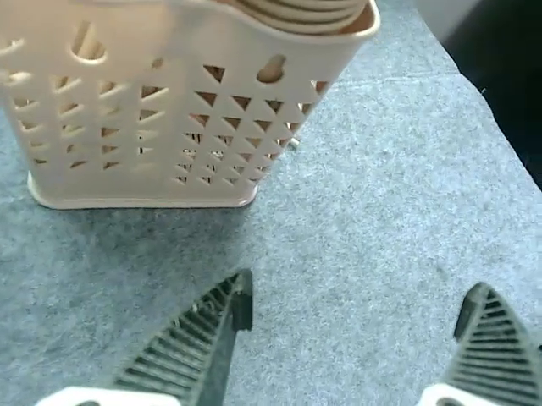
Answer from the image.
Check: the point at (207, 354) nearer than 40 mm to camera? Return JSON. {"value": false}
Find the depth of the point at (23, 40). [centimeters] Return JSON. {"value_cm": 13}
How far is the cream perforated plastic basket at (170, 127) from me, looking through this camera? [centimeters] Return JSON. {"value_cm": 19}
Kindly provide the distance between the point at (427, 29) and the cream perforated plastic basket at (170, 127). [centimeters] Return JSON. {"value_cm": 41}
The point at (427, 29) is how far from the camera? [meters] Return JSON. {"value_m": 0.48}
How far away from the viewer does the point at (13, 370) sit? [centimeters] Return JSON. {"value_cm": 19}
